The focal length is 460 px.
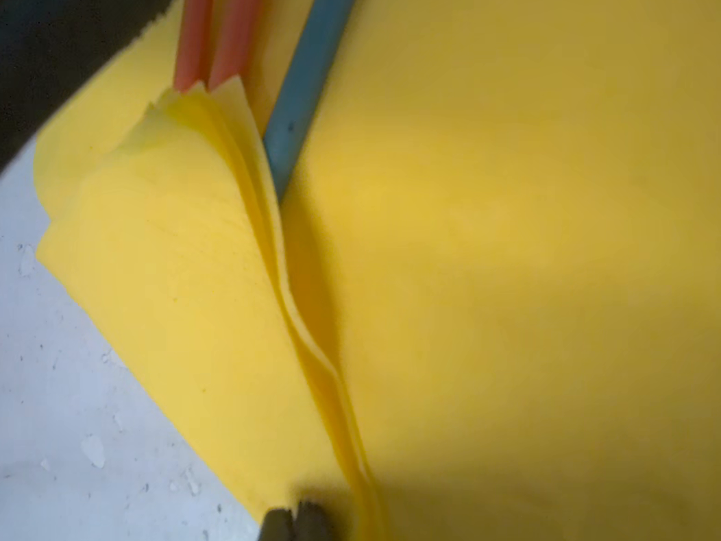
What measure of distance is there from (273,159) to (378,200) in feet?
0.078

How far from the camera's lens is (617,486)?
0.226 ft

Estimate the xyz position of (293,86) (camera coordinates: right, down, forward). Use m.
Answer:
(-0.013, -0.033, 0.087)

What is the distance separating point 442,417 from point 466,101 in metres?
0.048

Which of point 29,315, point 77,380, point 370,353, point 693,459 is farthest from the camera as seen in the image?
point 29,315

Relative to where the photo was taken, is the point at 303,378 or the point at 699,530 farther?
the point at 303,378

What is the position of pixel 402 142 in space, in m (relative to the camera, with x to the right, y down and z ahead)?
(0.006, -0.020, 0.079)

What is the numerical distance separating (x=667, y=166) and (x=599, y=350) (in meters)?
0.023

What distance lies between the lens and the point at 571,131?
0.222 ft

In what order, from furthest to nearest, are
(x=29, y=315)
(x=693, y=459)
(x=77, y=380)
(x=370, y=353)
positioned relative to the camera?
(x=29, y=315) > (x=77, y=380) > (x=370, y=353) > (x=693, y=459)

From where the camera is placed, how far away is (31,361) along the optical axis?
0.180 m

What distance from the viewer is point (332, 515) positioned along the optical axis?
0.089m

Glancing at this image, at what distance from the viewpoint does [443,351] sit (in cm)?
7.9

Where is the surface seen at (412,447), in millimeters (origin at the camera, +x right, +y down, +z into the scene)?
(8, 29, 83)

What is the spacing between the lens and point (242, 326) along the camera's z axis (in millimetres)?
95

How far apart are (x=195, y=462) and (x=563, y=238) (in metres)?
0.103

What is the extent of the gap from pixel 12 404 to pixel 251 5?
8.06 inches

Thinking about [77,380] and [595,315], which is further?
[77,380]

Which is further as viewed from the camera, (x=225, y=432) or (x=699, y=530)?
(x=225, y=432)

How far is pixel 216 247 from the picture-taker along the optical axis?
94mm

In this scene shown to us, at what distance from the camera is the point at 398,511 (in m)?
0.086

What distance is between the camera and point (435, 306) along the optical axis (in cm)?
7.8

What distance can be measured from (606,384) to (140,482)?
0.426 feet
